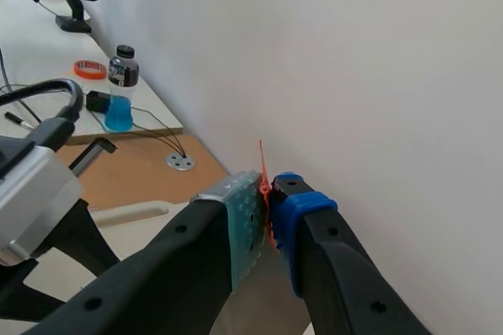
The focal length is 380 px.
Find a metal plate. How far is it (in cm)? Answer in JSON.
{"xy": [179, 163], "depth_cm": 100.6}
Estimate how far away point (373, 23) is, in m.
0.657
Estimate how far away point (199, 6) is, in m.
1.005
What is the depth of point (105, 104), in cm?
102.3
